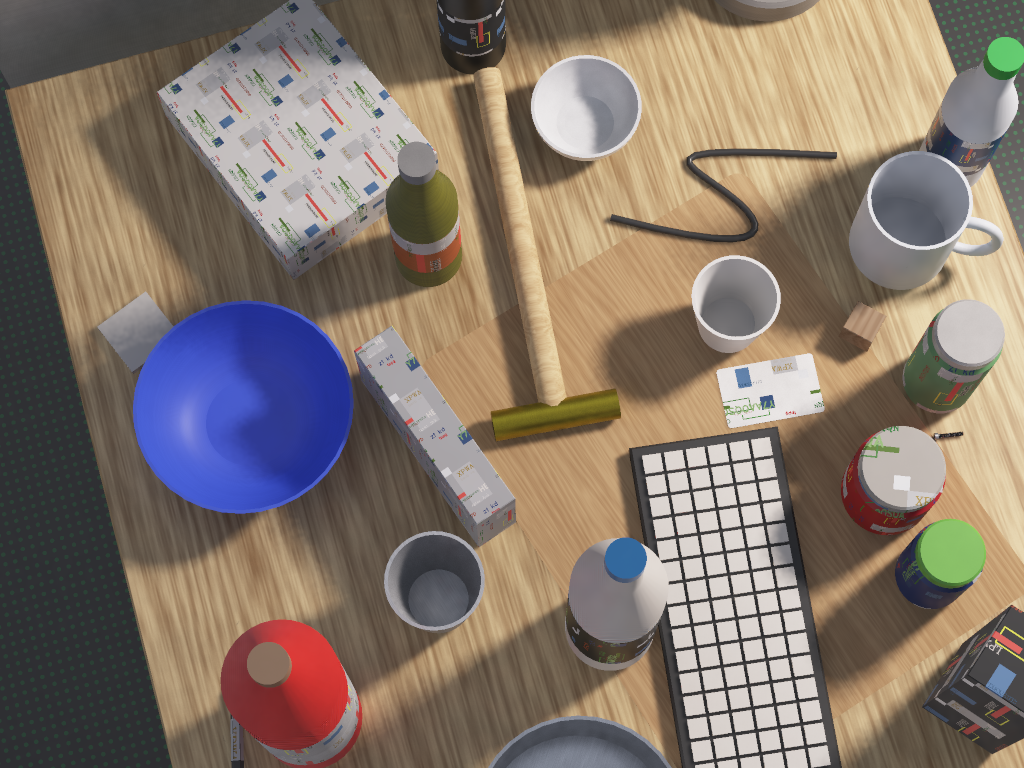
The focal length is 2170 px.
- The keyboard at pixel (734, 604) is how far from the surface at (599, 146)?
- 43 cm
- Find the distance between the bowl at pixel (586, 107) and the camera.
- 196 cm
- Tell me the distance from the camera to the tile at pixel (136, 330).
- 190 cm
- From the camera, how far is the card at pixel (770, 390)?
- 189 cm
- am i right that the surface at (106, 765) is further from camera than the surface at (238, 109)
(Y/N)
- Y
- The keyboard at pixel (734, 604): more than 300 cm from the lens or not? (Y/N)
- N
